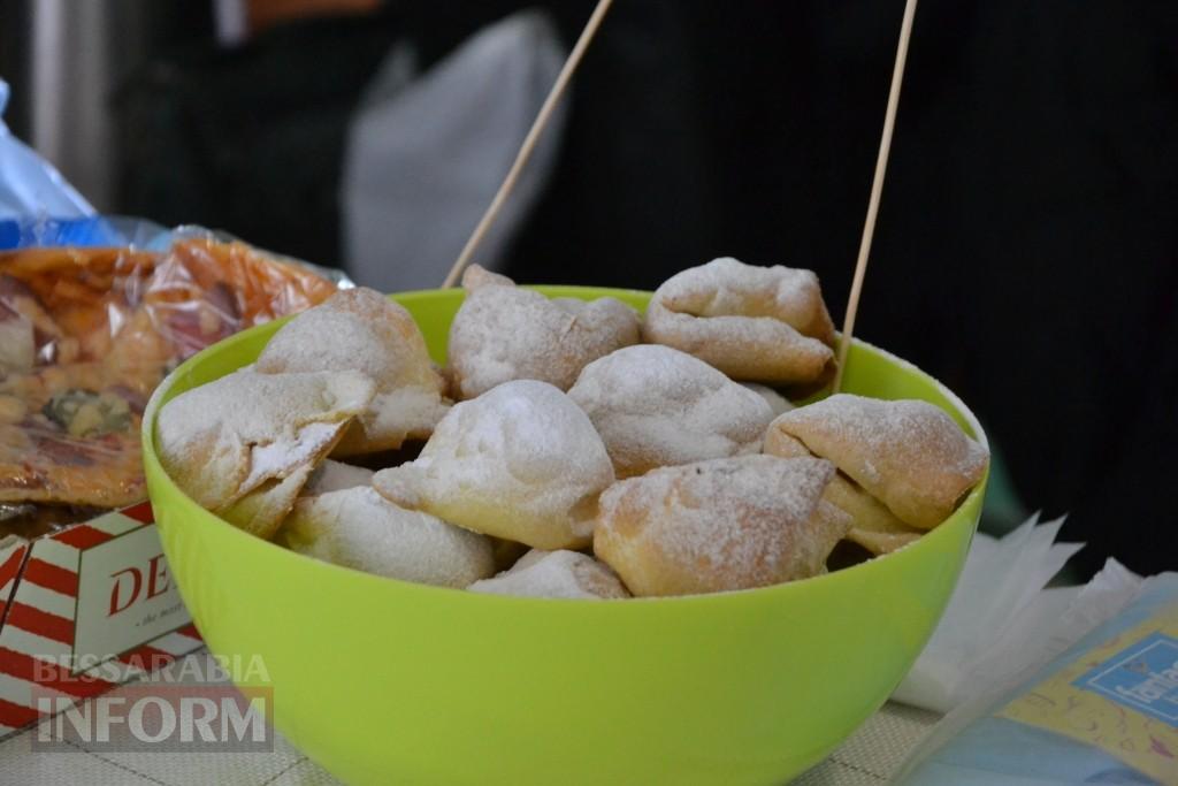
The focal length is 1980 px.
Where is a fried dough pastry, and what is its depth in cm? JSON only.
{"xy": [719, 525], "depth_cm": 58.3}
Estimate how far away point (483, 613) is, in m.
0.555
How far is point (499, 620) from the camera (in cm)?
55.5
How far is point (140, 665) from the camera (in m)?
0.728
